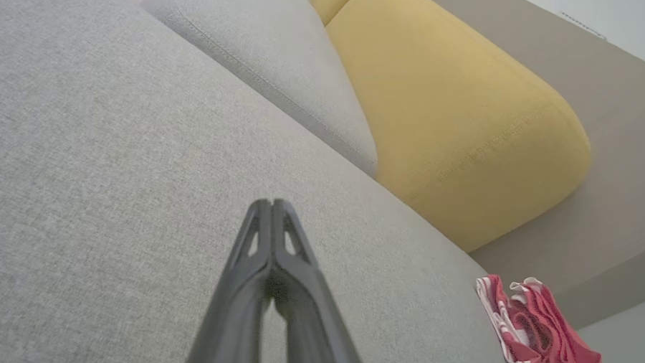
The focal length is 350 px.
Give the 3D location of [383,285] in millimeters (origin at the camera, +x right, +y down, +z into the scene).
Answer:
(55, 96, 337)

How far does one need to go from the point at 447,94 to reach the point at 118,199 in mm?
802

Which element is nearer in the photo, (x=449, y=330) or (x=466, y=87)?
(x=449, y=330)

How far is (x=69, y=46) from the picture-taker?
0.22 metres

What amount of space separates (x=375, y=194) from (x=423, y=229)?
0.376 feet

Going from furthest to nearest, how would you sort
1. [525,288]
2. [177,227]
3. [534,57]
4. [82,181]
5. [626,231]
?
[534,57], [626,231], [525,288], [177,227], [82,181]

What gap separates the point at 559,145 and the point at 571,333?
0.40 meters

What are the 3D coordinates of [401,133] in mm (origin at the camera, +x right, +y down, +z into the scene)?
(188, -115, 881)

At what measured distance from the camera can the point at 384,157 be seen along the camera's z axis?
0.89 meters

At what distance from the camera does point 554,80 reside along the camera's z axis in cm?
106.0

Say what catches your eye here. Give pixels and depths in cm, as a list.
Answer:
- garment (541,344): 48.1 cm
- yellow back cushion (455,114): 80.0 cm
- grey cushion (269,28): 68.7 cm

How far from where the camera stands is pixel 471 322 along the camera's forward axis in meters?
0.45

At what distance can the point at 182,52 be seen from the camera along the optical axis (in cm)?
35.2

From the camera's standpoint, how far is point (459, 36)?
956 mm

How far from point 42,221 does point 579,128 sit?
2.992 ft

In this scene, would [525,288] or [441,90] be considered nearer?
[525,288]

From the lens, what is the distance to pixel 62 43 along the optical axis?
0.22m

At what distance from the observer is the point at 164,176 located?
215 mm
